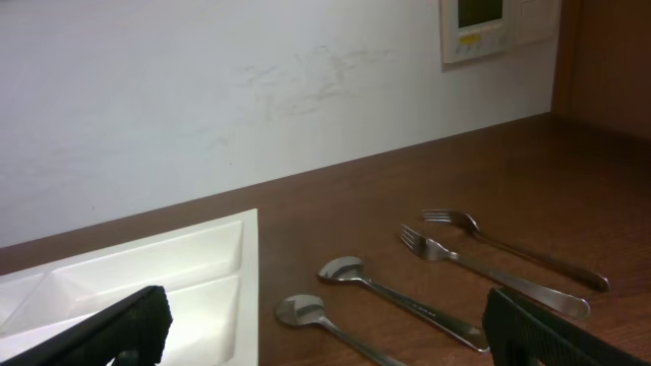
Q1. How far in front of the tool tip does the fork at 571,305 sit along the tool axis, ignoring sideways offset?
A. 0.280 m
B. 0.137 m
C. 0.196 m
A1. B

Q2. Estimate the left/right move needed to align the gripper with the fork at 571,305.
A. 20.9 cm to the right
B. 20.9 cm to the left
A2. A

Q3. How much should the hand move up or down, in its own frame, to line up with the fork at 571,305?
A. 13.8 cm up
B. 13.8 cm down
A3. B

